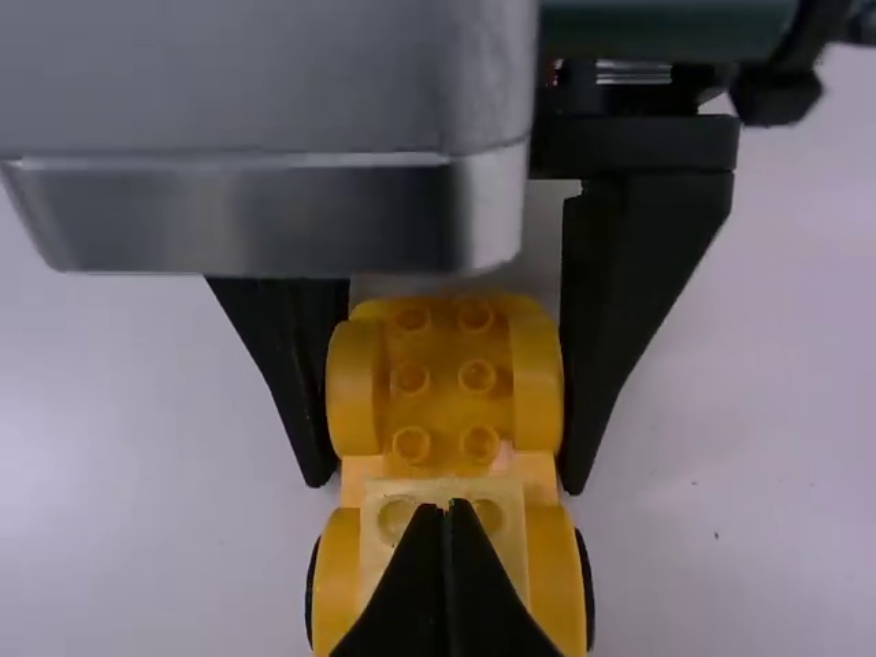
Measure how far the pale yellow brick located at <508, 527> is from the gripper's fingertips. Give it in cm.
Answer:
Roughly 1.5 cm
